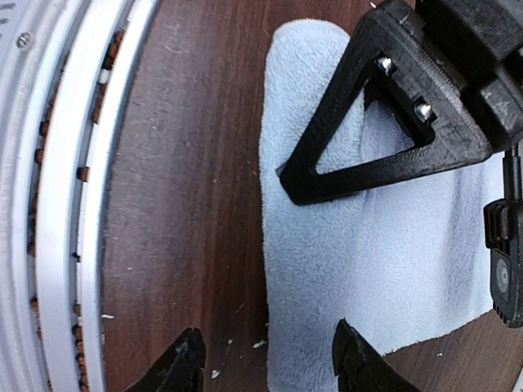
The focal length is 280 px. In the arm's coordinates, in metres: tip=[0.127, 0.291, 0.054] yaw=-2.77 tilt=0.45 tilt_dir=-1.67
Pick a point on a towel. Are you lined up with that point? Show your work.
Towel: pixel (391, 259)
Going straight down, the gripper lands at: (250, 298)
Offset right in the image ≈ 0.079 m
Offset up in the image ≈ 0.015 m
Image right, in the arm's axes = (cos(yaw), sin(yaw)) = (cos(-2.77), sin(-2.77)) = (-0.932, -0.363)
Image up, in the arm's axes = (-sin(yaw), cos(yaw)) = (0.363, -0.932)
Move = offset right × image right + offset up × image up = 0.079 × (-0.932, -0.363) + 0.015 × (0.363, -0.932) = (-0.068, -0.043) m
Goal = tip + move = (0.127, 0.291) + (-0.068, -0.043) = (0.059, 0.248) m
Length of the move = √((-0.068)² + (-0.043)²) = 0.080 m
Lined up (within 0.02 m)? 0.080 ≥ 0.02, so no
